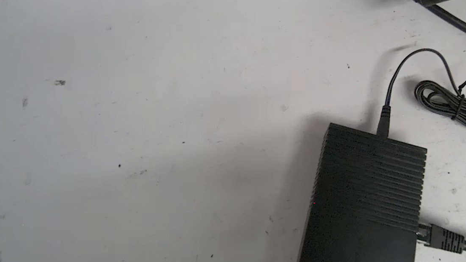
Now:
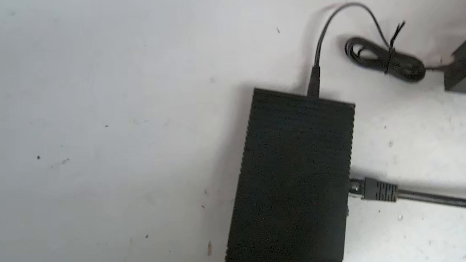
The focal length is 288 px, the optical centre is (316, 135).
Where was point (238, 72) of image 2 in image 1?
[309, 103]
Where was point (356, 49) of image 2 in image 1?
[426, 92]
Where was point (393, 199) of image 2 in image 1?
[459, 250]
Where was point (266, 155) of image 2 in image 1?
[339, 191]
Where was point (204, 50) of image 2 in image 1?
[278, 79]
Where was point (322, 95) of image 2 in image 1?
[390, 134]
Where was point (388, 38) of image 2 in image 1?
[457, 85]
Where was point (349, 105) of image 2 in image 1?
[421, 149]
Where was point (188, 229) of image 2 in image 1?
[251, 253]
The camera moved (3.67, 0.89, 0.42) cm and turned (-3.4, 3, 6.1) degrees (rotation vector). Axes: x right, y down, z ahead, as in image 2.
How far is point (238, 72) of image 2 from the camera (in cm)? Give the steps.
In image 1: (309, 103)
Lens distortion: small
Without the rotation = (309, 103) rotated by (3.4, -3, -6.1) degrees = (289, 87)
Shift in x = 289 − 238 = 51 px
Pixels from centre = 289 − 316 = -27 px
Depth = (focal length × move right − pixels from centre × move ahead) / shift = (288 × 3.67 − (-27) × 0.42) / 51 = (1056.96 − (-11.34)) / 51 = 1068.3 / 51 = 20.9 cm
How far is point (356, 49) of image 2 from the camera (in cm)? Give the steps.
In image 1: (426, 92)
Lens distortion: small, but non-square pixels can throw off triangulation
Depth ≈ 22.3 cm
